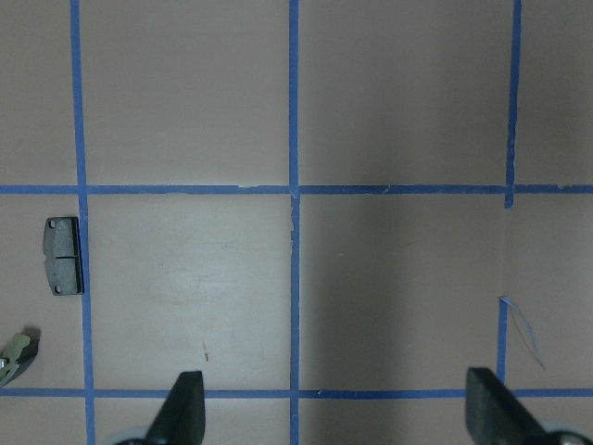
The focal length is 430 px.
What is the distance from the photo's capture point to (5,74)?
47.6cm

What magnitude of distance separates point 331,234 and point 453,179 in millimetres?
151

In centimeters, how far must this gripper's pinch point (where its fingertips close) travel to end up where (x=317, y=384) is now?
36.8

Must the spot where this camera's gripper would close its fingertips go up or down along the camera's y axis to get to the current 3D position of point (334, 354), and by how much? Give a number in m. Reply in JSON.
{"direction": "down", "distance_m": 0.095}

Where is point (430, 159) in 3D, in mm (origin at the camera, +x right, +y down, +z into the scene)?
(148, -72, 483)

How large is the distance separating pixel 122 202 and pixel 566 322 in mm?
529

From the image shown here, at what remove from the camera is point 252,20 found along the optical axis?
0.470 meters

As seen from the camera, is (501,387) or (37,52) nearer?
(501,387)

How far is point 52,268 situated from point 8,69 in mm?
226

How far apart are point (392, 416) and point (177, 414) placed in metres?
0.451

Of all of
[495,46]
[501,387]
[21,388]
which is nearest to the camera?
[501,387]

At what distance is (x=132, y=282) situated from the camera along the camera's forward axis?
1.625 feet

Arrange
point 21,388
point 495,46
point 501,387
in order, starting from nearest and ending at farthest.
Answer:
point 501,387, point 495,46, point 21,388

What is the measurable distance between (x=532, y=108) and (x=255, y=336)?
1.330 ft

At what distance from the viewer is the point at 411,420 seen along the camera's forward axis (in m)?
0.508

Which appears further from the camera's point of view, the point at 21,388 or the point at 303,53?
the point at 21,388

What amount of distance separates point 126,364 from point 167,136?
0.883 ft

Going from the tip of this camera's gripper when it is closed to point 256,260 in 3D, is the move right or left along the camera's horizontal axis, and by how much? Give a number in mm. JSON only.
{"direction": "left", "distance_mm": 61}

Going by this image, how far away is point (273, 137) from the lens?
48.1 centimetres

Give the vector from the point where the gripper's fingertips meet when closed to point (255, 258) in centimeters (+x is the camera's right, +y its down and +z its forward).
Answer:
(-6.3, -1.9, 33.2)

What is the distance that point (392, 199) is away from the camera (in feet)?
1.596

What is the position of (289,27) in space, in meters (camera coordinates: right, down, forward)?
(-0.010, -0.216, 0.471)

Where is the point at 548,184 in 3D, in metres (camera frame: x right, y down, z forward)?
(0.281, -0.044, 0.485)

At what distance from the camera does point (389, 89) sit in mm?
476

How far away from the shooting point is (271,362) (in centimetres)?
50.3

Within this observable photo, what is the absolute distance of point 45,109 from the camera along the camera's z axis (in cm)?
47.9

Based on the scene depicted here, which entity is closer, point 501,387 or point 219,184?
point 501,387
